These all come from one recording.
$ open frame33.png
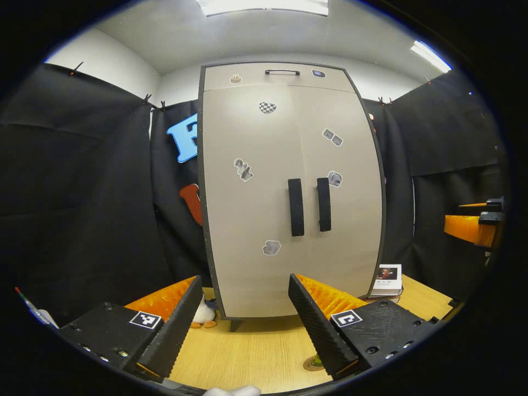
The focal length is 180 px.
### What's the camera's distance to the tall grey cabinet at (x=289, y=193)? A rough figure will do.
40 cm

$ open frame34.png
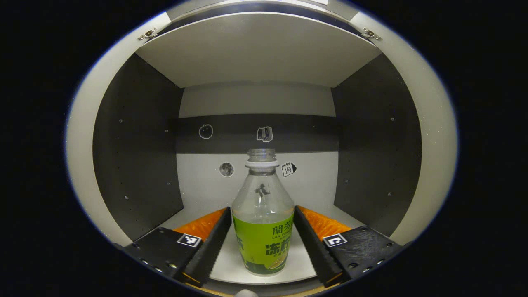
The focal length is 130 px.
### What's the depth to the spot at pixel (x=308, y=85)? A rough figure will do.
33 cm

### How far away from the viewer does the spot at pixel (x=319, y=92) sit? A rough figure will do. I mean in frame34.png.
34 cm

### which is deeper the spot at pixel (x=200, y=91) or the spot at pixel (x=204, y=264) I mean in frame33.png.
the spot at pixel (x=204, y=264)

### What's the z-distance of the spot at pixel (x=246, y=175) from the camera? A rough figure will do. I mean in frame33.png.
40 cm

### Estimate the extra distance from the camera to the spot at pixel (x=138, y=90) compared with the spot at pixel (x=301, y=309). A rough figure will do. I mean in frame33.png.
88 cm

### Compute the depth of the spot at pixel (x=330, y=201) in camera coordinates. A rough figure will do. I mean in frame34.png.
36 cm

